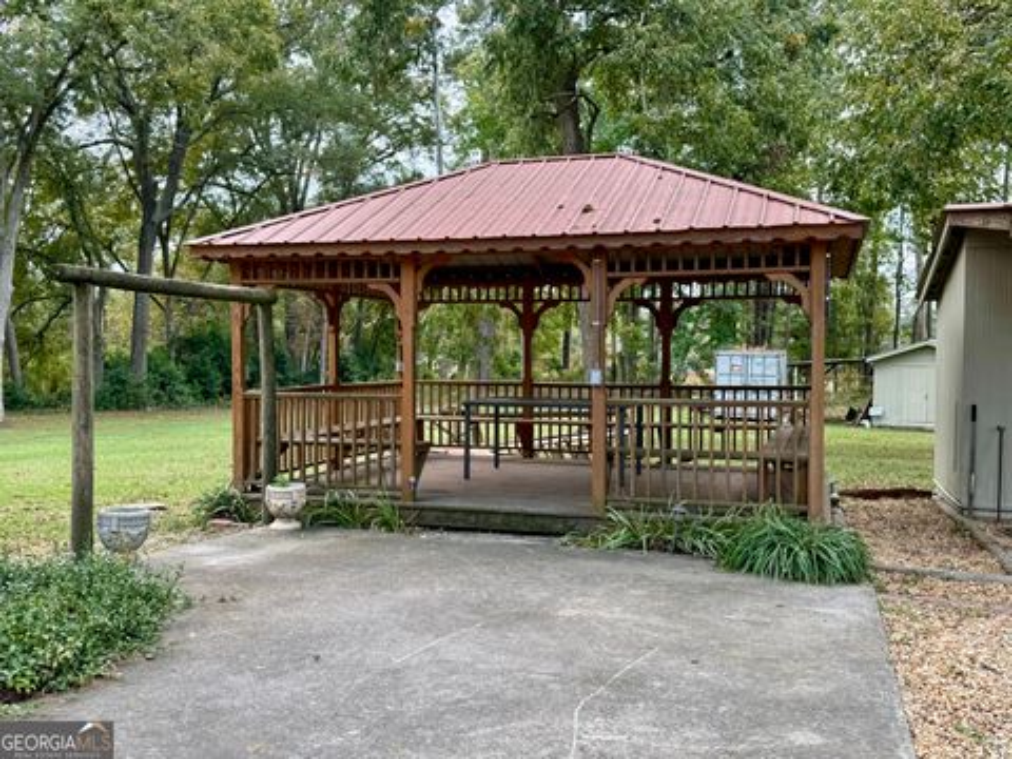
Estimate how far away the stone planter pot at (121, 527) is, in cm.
599.2
